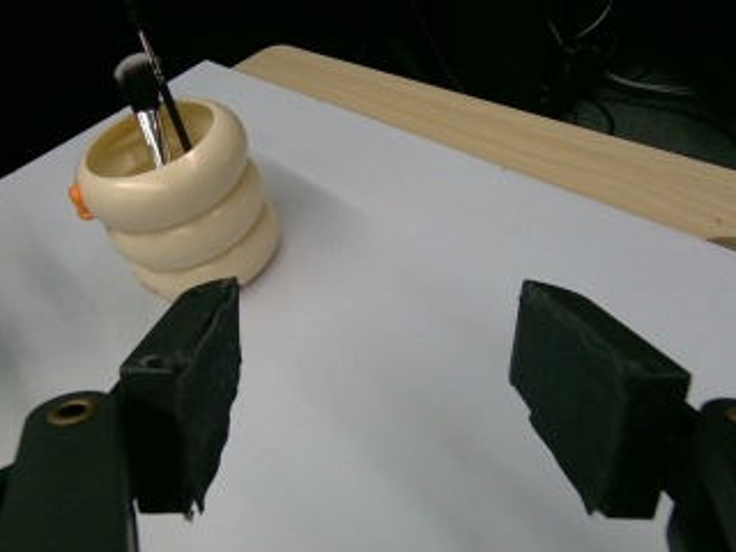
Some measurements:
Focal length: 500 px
The camera's distance to the point at (x=477, y=143) is greater than its distance to the brush at (x=150, y=97) by 13.6cm.
Of the point at (x=433, y=47) and the point at (x=313, y=474), the one farther from the camera is the point at (x=433, y=47).
Along the camera's viewing axis, the point at (x=725, y=249) is 28.9cm out.
The camera sees the point at (x=500, y=102) at a depth of 143.7cm.
Looking through the camera, the point at (x=169, y=95) is about 29.7cm away.
